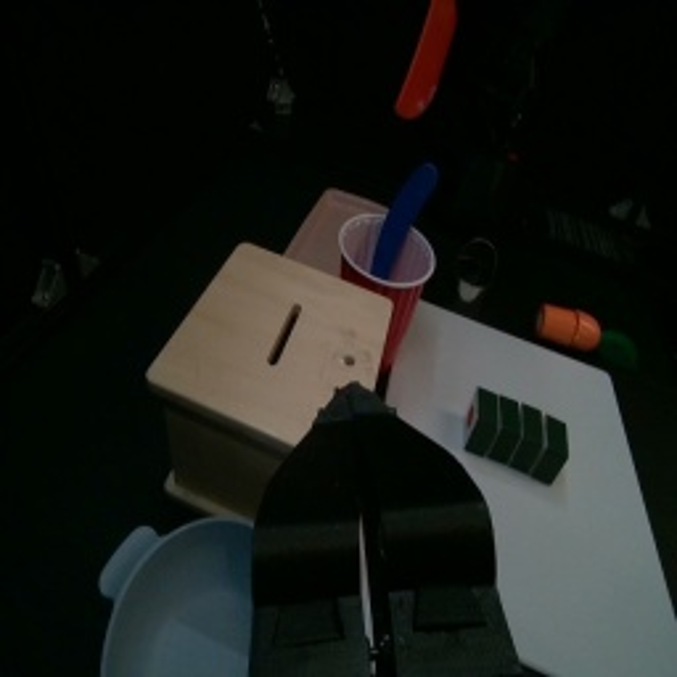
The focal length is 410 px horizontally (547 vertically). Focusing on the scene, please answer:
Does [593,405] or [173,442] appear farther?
[593,405]

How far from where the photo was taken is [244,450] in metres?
0.283

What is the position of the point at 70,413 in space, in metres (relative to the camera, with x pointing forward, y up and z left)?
(0.378, -0.048, 0.252)

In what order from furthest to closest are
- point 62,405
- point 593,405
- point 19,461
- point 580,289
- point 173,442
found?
1. point 580,289
2. point 593,405
3. point 62,405
4. point 19,461
5. point 173,442

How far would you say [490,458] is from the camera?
409 mm

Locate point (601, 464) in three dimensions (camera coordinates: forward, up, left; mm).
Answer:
(435, -95, -282)

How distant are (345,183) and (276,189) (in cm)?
13.0

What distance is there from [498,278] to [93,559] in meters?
0.579

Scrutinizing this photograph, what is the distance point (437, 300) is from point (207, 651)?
42.5 cm

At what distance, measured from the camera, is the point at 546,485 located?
0.404 metres

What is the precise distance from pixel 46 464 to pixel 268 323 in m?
0.218

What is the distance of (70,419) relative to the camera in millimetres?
375

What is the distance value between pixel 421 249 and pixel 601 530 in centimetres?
26.8

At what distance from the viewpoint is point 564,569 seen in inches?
13.87

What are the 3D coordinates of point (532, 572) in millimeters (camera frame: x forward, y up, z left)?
(347, -146, -166)

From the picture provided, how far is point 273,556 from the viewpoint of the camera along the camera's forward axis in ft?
0.241

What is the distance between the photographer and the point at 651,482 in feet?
1.420

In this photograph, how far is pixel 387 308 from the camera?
355 mm

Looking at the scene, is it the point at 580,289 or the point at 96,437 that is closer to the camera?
the point at 96,437

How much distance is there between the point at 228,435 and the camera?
27.9cm

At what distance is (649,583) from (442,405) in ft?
0.701

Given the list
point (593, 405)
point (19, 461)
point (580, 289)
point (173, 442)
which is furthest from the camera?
point (580, 289)

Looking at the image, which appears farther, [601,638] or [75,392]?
[75,392]
